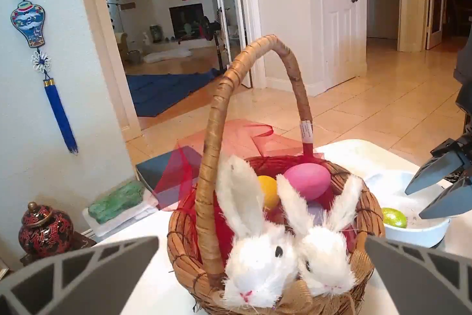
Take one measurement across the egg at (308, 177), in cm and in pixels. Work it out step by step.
Real size ≈ 4.0 cm
Endpoints: (298, 164), (322, 194)
Apparent size = √((322 - 298)² + (194 - 164)²) = 38 px
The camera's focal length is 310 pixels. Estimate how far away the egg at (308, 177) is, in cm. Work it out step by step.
Distance = focal length · real size / apparent size = 310 · 4.0 / 38 = 32.6 cm
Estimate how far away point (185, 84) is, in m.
4.130
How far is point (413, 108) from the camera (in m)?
2.765
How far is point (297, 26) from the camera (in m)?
3.112
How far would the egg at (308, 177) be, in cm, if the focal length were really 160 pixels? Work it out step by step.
Distance = focal length · real size / apparent size = 160 · 4.0 / 38 = 16.8 cm
